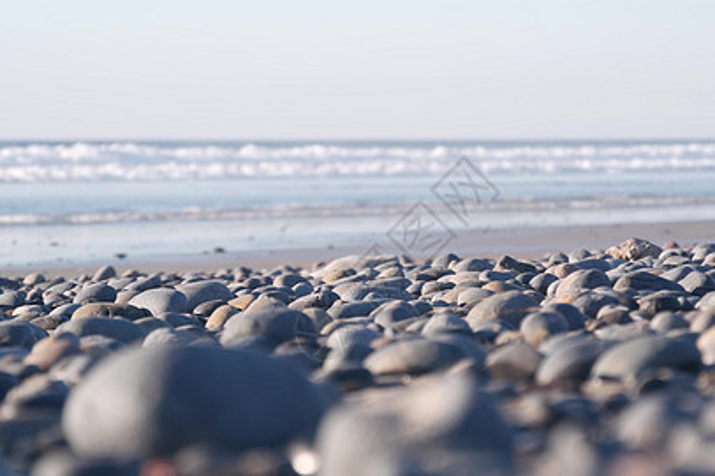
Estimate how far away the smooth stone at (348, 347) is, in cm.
389.6
